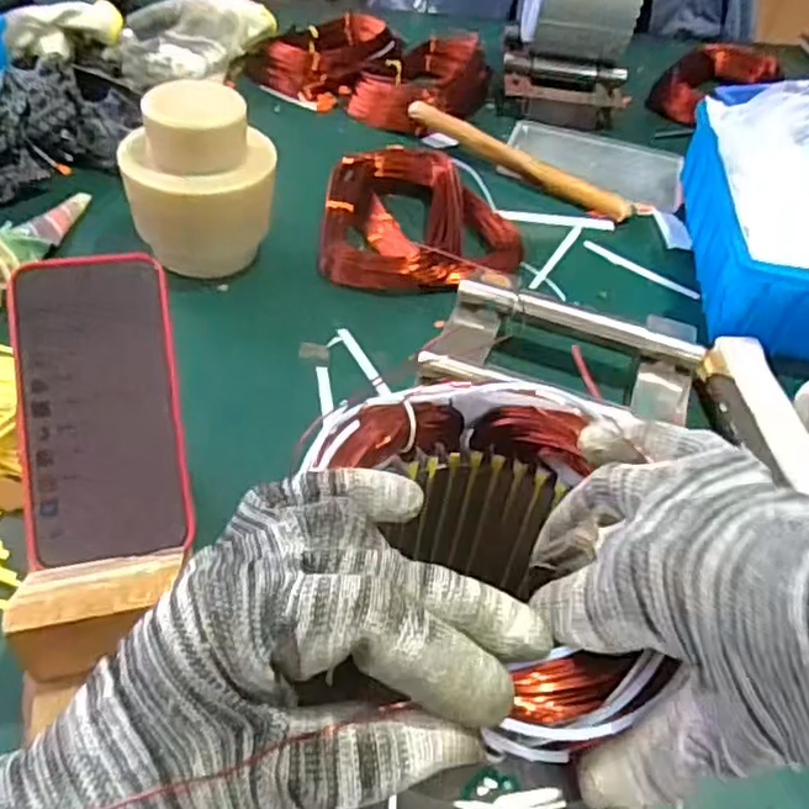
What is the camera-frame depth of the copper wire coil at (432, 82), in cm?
87.3
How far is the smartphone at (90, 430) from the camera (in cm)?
41.7
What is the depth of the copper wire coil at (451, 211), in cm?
66.6
